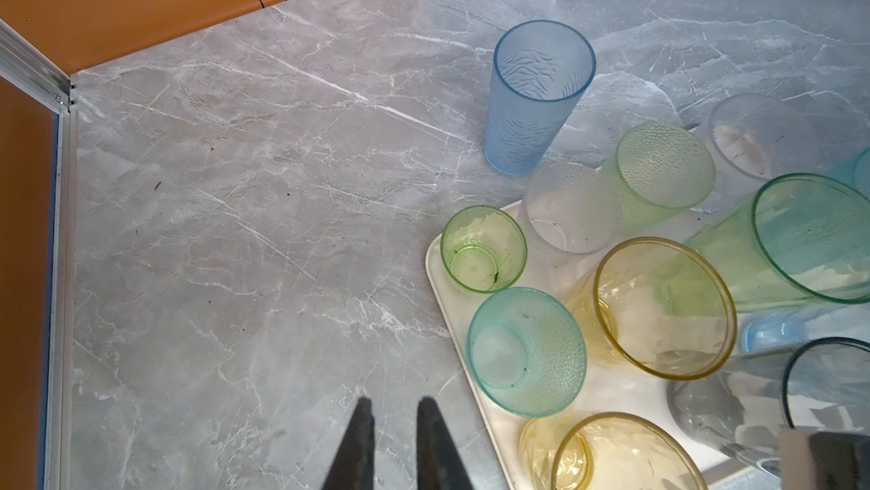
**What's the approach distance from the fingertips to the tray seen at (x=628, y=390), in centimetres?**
17.0 cm

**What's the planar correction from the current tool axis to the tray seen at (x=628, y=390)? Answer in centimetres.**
21.5 cm right, 20.4 cm down

